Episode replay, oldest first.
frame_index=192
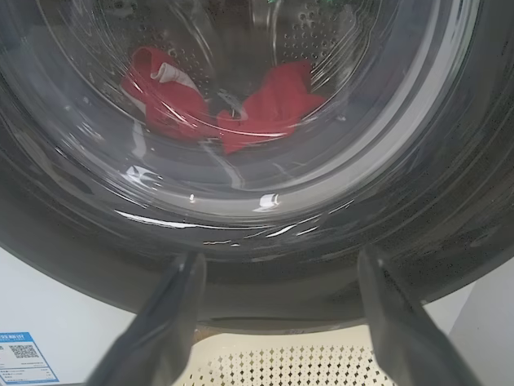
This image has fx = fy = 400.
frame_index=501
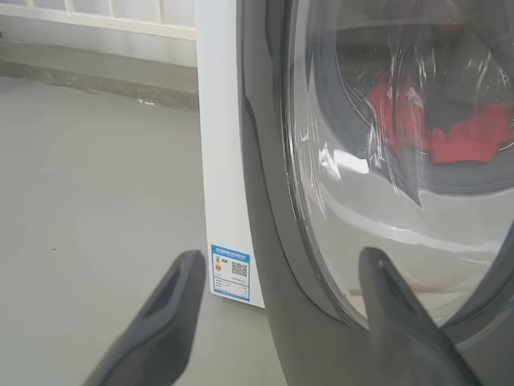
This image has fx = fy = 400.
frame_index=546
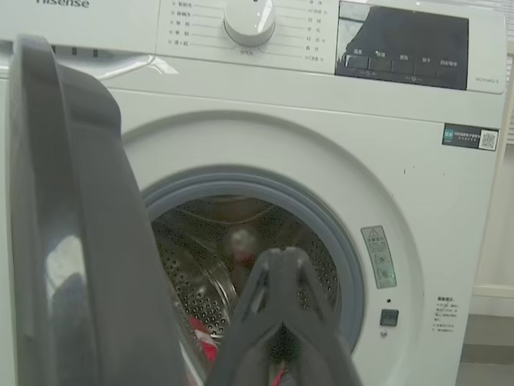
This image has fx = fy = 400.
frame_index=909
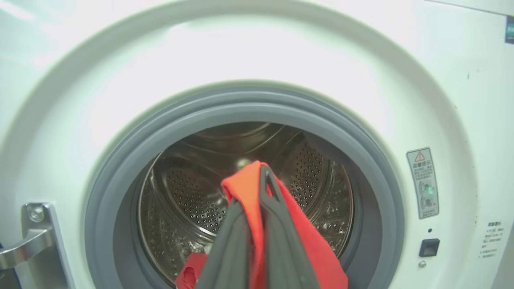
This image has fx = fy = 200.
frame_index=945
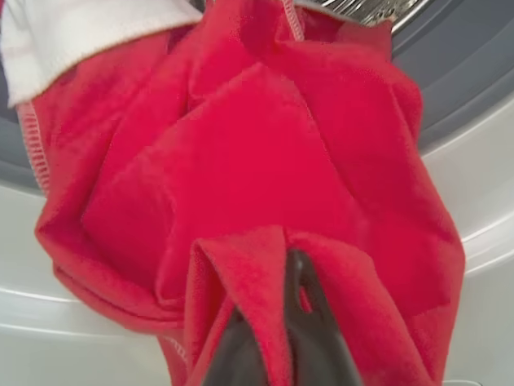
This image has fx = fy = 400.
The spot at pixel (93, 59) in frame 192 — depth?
34.6 centimetres
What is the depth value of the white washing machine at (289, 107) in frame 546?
43.1 centimetres
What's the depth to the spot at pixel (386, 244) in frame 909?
19.5 centimetres
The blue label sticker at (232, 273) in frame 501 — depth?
65.8 centimetres
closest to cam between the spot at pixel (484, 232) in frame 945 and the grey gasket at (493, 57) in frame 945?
The grey gasket at (493, 57) in frame 945
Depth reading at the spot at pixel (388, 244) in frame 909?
19.3 centimetres
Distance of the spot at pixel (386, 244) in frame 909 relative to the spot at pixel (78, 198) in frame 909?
28.9 centimetres
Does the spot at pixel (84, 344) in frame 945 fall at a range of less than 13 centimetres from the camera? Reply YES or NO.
NO
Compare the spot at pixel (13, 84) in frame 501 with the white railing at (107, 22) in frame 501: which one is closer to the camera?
The white railing at (107, 22) in frame 501
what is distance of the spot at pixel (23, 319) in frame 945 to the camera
20.7 centimetres
